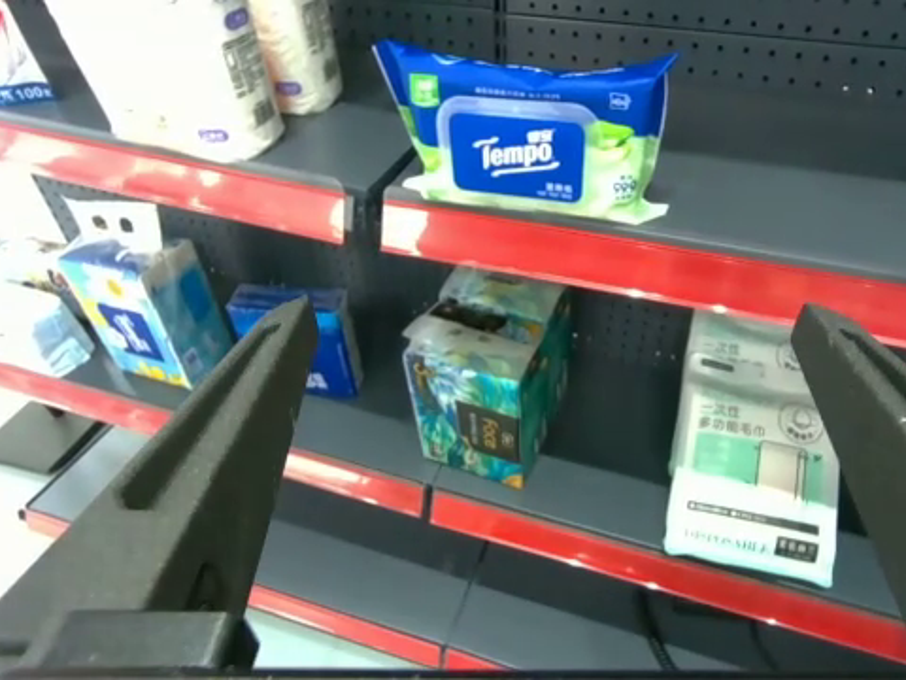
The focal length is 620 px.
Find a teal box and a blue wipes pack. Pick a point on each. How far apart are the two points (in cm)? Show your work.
Teal box: at (142, 291), depth ~ 72.2 cm
Blue wipes pack: at (536, 138), depth ~ 40.8 cm
Gap across the image ~ 45.4 cm
Depth gap = 72.2 - 40.8 = 31.4 cm
Distance = sqrt(gap across the image**2 + depth gap**2) = sqrt(45.4**2 + 31.4**2) = 55.2 cm
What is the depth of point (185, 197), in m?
0.514
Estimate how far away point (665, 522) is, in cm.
70.7
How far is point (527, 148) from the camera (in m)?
0.414
